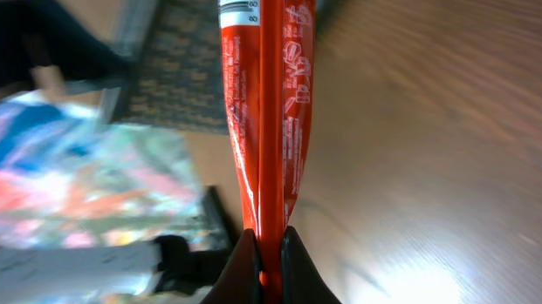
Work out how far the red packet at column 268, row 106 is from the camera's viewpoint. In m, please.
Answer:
Depth: 0.076 meters.
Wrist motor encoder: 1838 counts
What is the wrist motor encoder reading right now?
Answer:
1838 counts
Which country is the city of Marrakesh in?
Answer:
Marrakesh is in Morocco.
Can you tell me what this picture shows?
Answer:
A shiny red packet with pale writing is at the tips of black gripper fingers, above a blurry brown surface with colorful patterned material and dark objects off to the left.
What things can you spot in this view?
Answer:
Red packet, black gripper fingers, colorful patterned material, dark textured object, brown surface
